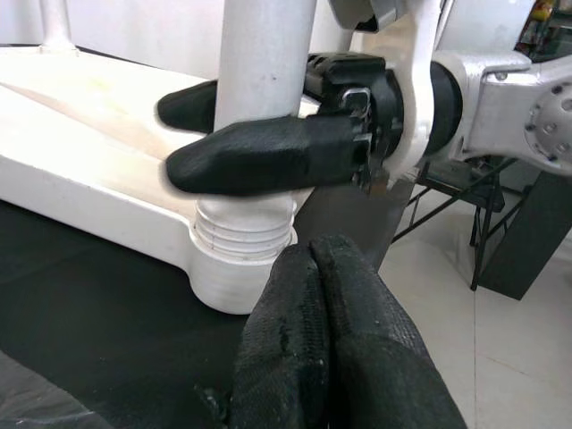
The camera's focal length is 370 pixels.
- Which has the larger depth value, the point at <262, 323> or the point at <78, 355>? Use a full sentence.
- Looking at the point at <262, 323> and the point at <78, 355>, the one further back is the point at <78, 355>.
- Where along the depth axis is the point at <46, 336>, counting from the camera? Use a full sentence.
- From the lens, the point at <46, 336> is about 6.5 in away.
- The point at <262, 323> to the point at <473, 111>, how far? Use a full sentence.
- A string stretched from the point at <262, 323> to the point at <473, 111> would measure 6.6 in.
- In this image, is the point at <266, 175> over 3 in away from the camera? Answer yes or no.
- yes
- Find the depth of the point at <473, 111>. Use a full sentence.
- The range from the camera to the point at <473, 111> is 7.2 in.
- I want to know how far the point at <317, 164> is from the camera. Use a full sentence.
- The range from the camera to the point at <317, 164> is 5.5 in.
